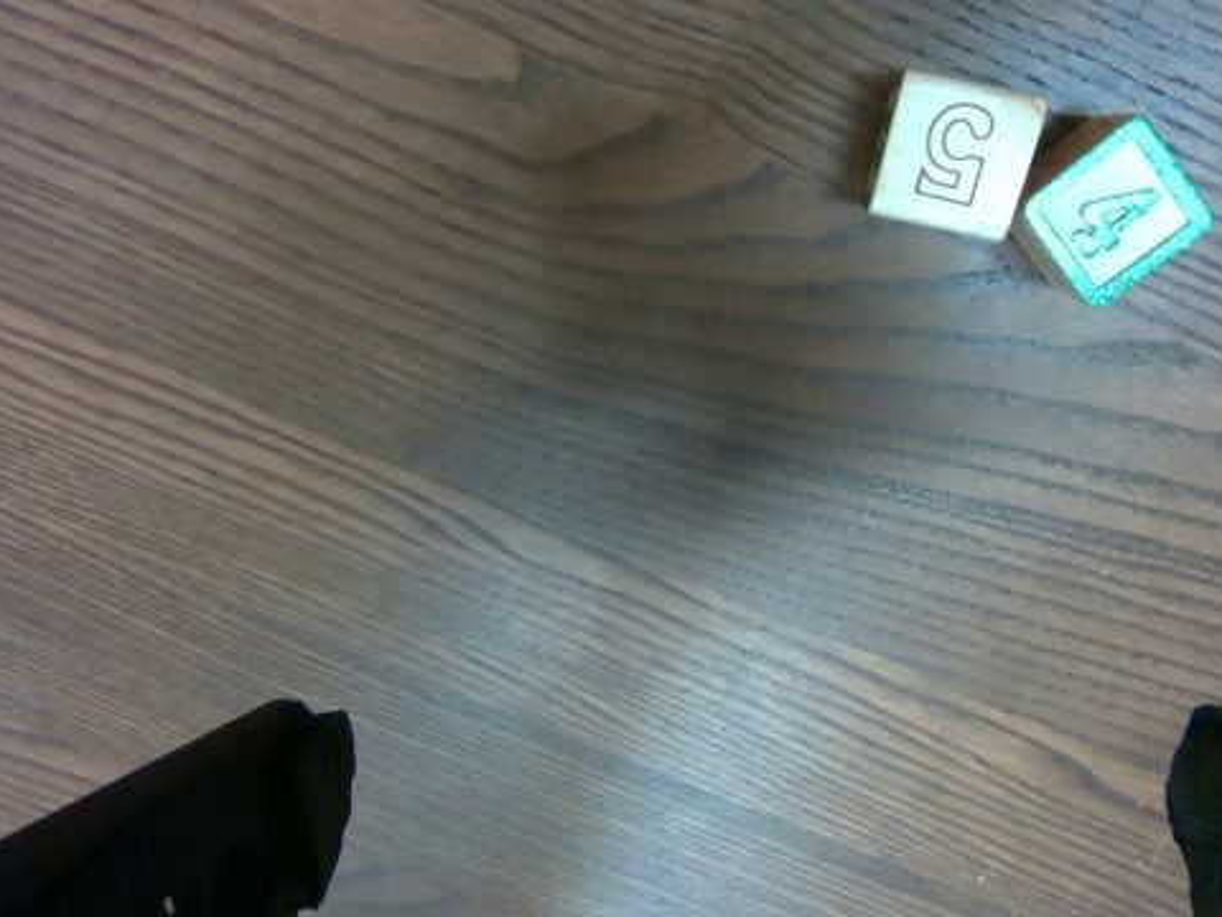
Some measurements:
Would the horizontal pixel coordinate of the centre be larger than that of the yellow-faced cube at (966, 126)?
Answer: No.
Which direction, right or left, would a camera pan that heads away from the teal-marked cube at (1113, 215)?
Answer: Left.
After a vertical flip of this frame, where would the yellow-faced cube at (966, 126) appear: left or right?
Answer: Right.
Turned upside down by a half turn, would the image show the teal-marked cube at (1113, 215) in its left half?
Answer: Yes.
